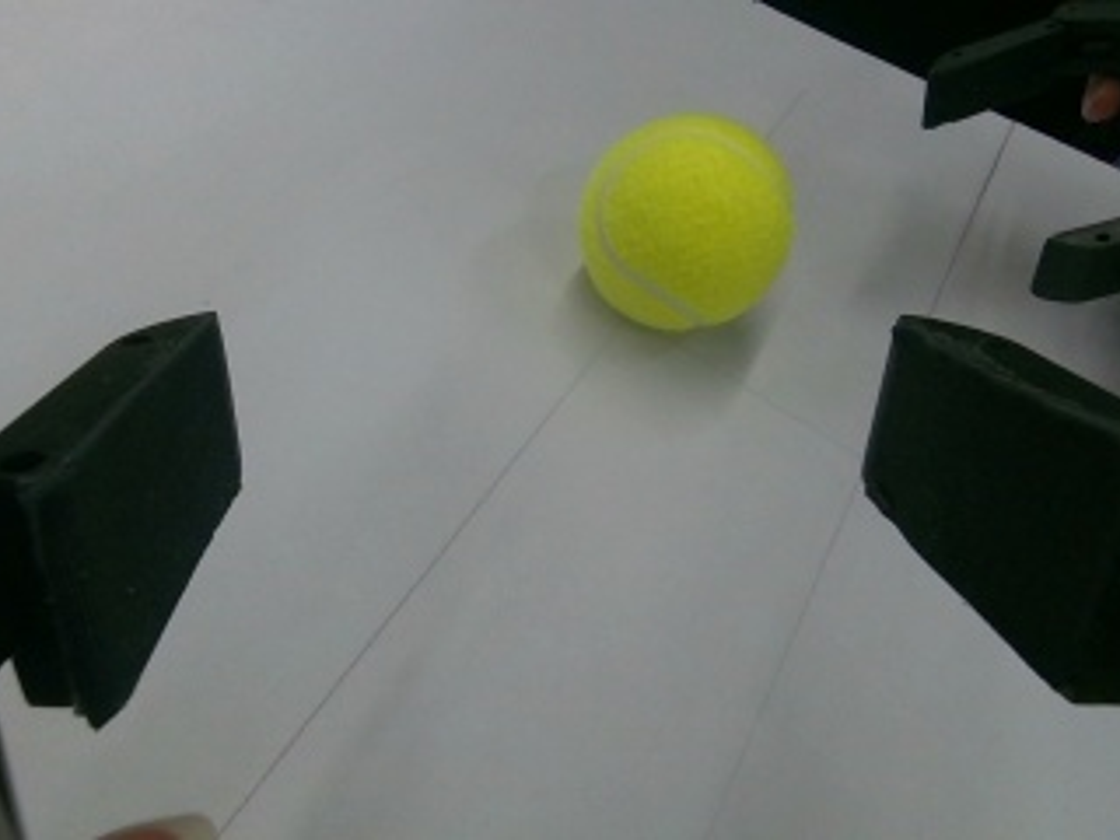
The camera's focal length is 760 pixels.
Test: the yellow-green tennis ball width greater than 0.05 m? Reply YES or NO.

YES

Give the depth of the yellow-green tennis ball relative to the camera. No need to be exact.

0.21 m

